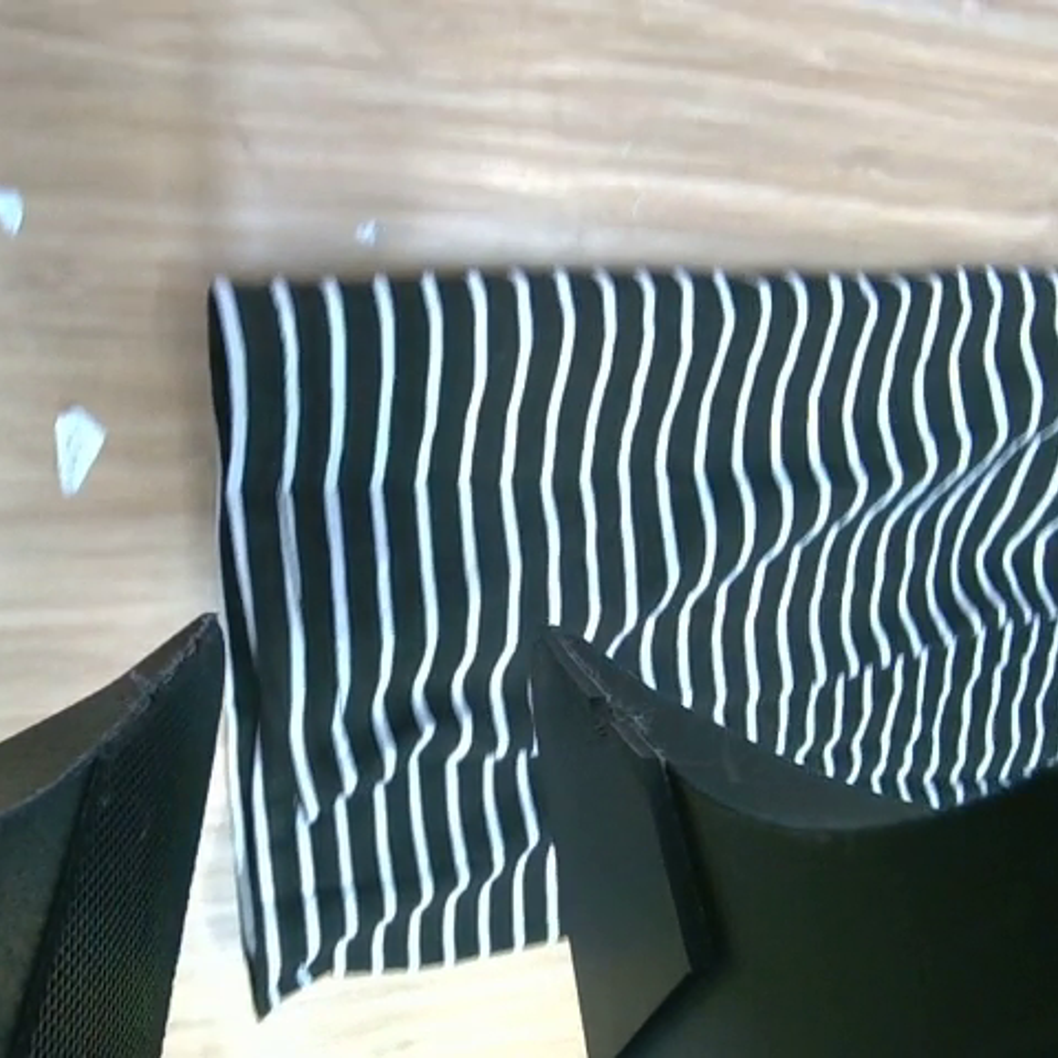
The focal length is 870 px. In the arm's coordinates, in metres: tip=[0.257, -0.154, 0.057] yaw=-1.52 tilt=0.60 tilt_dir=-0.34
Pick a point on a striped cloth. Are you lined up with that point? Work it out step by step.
Striped cloth: at (805, 494)
Where the gripper would land if lowered vertically: (337, 561)
Offset right in the picture ~ 0.118 m
Offset up in the picture ~ 0.006 m
Picture right, in the arm's axes = (cos(yaw), sin(yaw)) = (cos(-1.52), sin(-1.52)) = (0.051, -0.999)
Picture up, in the arm's axes = (-sin(yaw), cos(yaw)) = (0.999, 0.051)
Move = offset right * picture right + offset up * picture up = 0.118 * (0.051, -0.999) + 0.006 * (0.999, 0.051) = (0.012, -0.118) m
New position = tip + move = (0.257, -0.154) + (0.012, -0.118) = (0.269, -0.272) m
Distance to move = sqrt(0.012**2 + (-0.118)**2) = 0.119 m
Lined up (within 0.02 m)? 0.119 >= 0.02, so no
